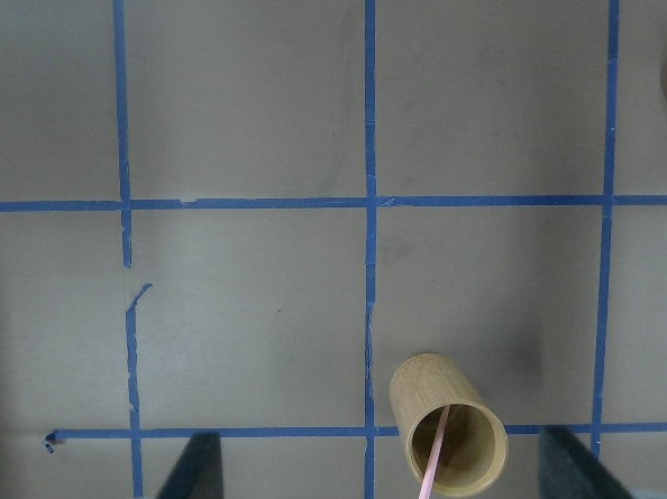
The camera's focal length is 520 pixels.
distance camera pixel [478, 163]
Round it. 51 centimeters
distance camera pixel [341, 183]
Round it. 52 centimeters
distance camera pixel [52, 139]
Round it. 51 centimeters
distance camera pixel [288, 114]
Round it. 51 centimeters
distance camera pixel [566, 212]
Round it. 52 centimeters
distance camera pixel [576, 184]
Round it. 52 centimeters
